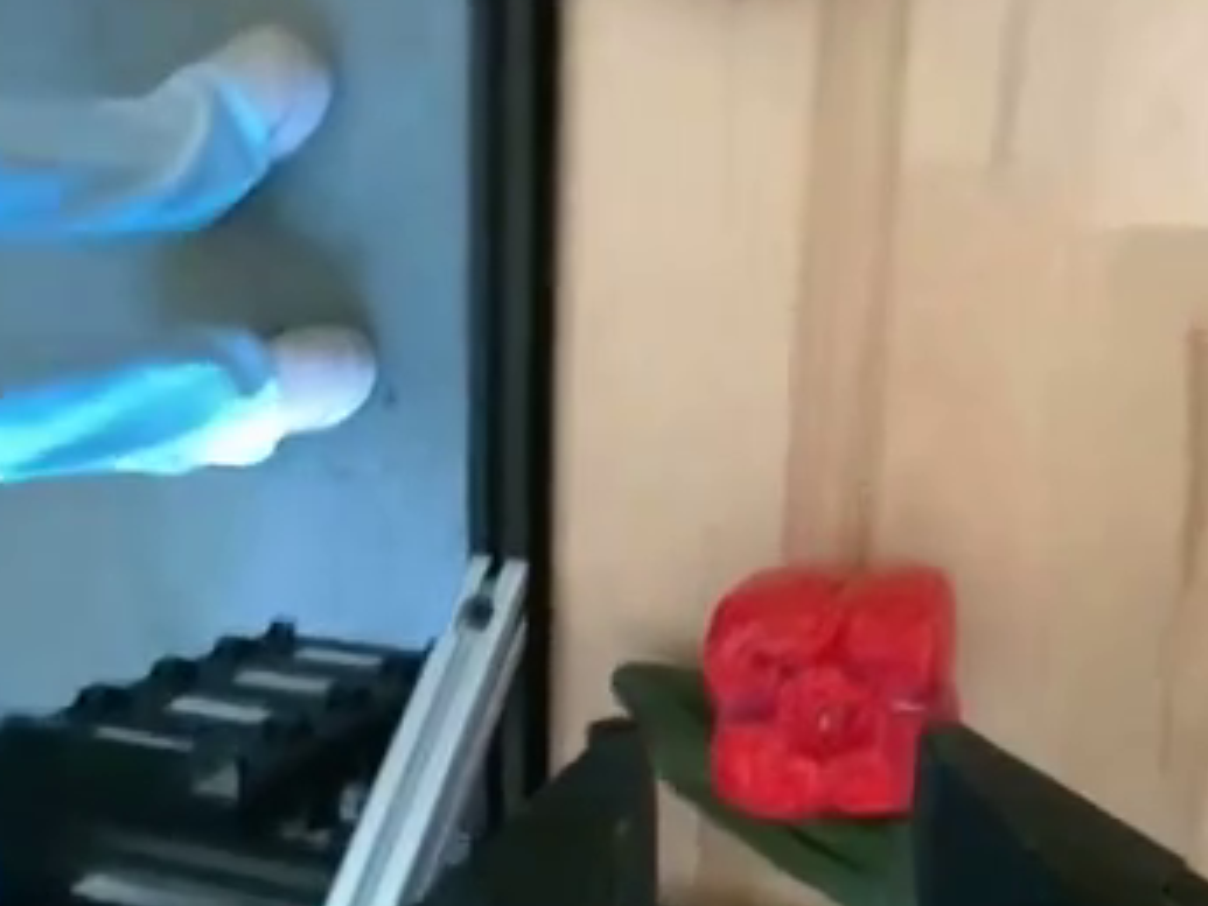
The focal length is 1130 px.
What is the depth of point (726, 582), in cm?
30.8
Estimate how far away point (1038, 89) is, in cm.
26.4
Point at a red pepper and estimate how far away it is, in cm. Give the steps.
Position in the image: (828, 645)
Edge pixels: (712, 692), (950, 692)
Apparent span = 950 − 712 = 238 px
Physical span ≈ 5.2 cm
Depth = focal length × physical span / apparent span = 1130 × 5.2 / 238 = 24.7 cm
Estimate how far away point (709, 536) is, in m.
0.308
